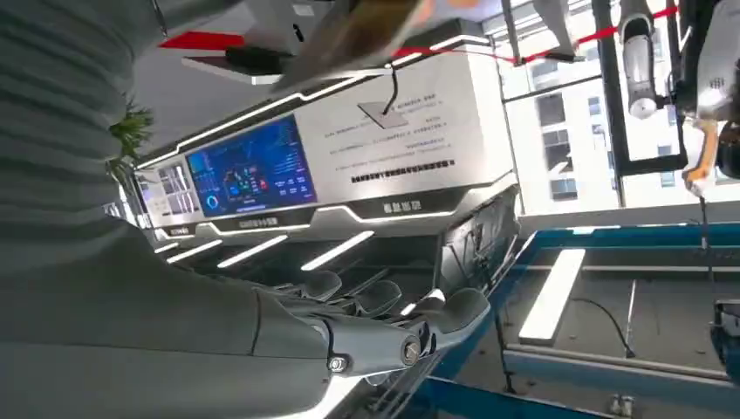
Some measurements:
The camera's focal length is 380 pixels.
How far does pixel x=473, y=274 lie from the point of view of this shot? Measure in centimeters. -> 283.9 cm
